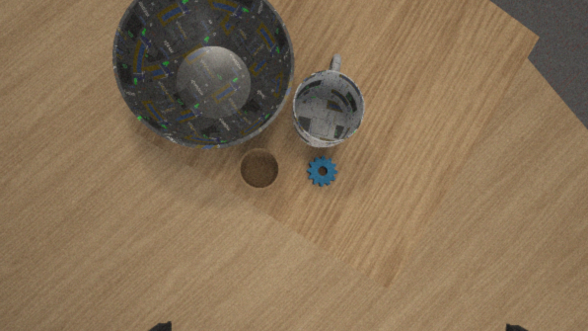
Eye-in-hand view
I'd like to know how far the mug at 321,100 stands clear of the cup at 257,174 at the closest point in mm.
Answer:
39mm
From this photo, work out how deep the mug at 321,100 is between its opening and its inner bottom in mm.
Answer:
76mm
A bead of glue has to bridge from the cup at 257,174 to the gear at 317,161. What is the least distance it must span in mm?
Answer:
38mm
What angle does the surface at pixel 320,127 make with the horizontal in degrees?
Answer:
0 deg
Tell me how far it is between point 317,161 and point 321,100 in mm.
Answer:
85mm
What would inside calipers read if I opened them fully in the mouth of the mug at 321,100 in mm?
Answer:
81mm
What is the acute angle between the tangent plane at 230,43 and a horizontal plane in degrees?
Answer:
41 deg
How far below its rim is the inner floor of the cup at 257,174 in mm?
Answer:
31mm
